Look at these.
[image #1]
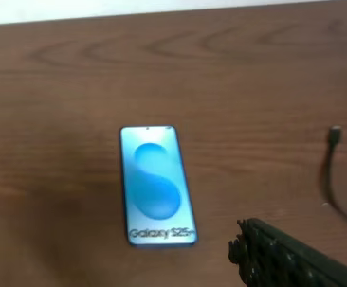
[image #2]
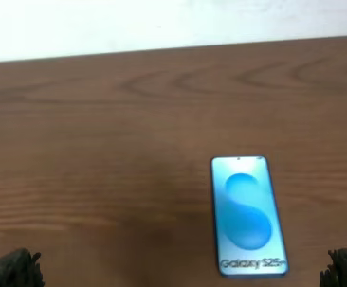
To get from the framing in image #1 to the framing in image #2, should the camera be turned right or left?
left
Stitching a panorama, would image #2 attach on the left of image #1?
yes
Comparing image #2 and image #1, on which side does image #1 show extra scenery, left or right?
right
